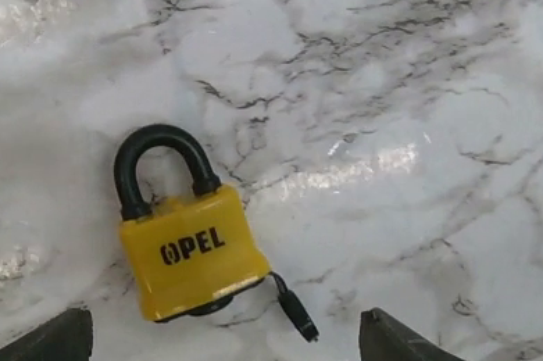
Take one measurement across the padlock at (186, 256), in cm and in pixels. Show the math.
True size ≈ 4.4 cm
Edge pixels: (137, 286), (246, 222)
Size in the image = sqrt((246 - 137)^2 + (286 - 222)^2) = 126 px
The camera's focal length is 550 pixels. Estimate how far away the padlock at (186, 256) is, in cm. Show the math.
Depth = focal length * true size / size in the image = 550 * 4.4 / 126 = 19.2 cm
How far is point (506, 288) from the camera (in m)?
0.26
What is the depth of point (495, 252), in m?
0.25
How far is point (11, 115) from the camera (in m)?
0.18
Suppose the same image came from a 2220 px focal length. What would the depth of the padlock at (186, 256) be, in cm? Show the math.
Depth = focal length * true size / size in the image = 2220 * 4.4 / 126 = 77.5 cm
